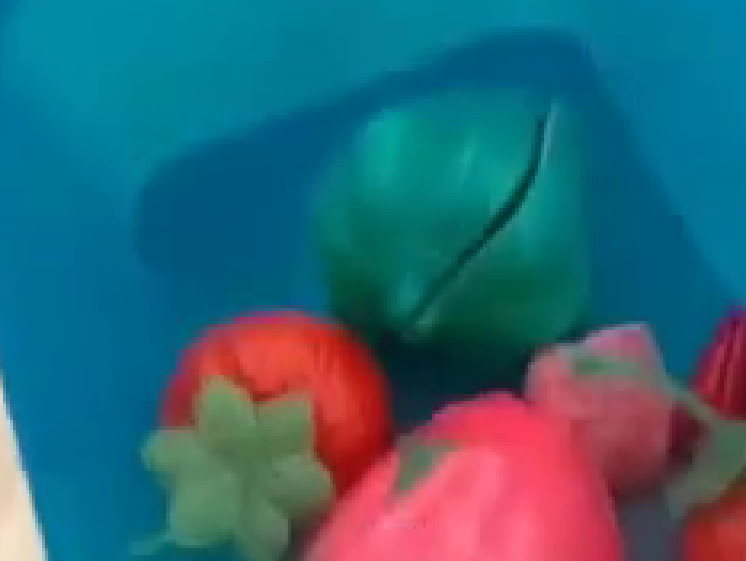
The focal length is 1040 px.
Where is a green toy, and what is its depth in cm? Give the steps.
Position in the image: (453, 190)
Endpoints: (315, 227), (581, 227)
Size in pixels = 581 - 315 = 266 px
Actual size ~ 4.5 cm
Distance = focal length * actual size / size in pixels = 1040 * 4.5 / 266 = 17.6 cm
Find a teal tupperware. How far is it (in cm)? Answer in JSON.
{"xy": [180, 11], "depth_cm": 20.0}
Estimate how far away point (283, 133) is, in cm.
22.5
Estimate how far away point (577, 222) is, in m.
0.18
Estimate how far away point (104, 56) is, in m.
0.20
